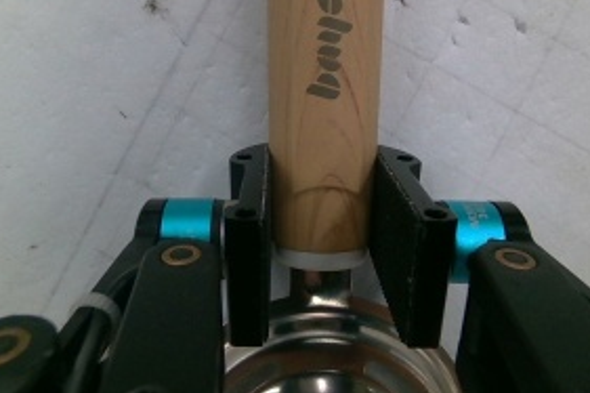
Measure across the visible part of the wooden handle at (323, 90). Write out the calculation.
Physical size ≈ 2.0 cm
Endpoints: (269, 90), (378, 90)
Size in pixels = 378 - 269 = 109 px
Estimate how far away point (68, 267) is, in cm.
11.3
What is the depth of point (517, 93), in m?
0.112
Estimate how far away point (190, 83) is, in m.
0.112
